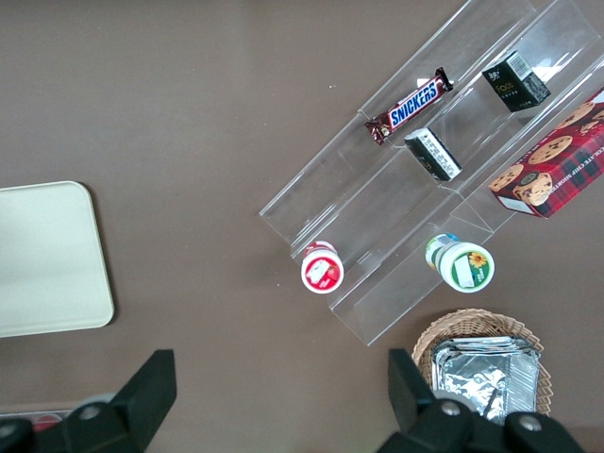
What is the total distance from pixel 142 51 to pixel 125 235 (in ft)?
0.952

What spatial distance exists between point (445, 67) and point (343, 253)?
0.325m

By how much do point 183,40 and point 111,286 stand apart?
0.415 metres

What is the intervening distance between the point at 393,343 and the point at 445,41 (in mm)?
501

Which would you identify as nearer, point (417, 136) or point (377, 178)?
point (417, 136)

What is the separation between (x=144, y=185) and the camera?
23.91 inches

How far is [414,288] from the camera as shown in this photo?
0.590 meters

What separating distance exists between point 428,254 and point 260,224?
0.278 meters

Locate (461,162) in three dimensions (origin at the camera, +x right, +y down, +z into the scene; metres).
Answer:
(0.237, -0.094, 0.580)

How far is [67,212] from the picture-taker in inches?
24.13

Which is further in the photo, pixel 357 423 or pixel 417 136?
pixel 357 423

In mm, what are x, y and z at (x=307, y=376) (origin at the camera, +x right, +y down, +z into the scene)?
(-1, 266, 653)

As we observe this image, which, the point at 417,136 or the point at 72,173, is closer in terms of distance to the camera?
the point at 417,136

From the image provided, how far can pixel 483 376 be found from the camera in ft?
1.923

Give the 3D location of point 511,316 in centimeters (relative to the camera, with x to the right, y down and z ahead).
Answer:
(34.1, 15.6, 63.0)

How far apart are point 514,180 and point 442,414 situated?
0.398m

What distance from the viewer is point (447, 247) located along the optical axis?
40.2 cm

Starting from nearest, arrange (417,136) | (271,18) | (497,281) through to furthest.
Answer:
1. (417,136)
2. (271,18)
3. (497,281)

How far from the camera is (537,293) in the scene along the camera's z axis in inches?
24.60

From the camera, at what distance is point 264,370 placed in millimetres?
653

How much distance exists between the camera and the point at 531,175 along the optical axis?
0.400m

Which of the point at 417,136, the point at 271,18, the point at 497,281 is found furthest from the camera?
the point at 497,281

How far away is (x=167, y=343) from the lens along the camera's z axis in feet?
2.203
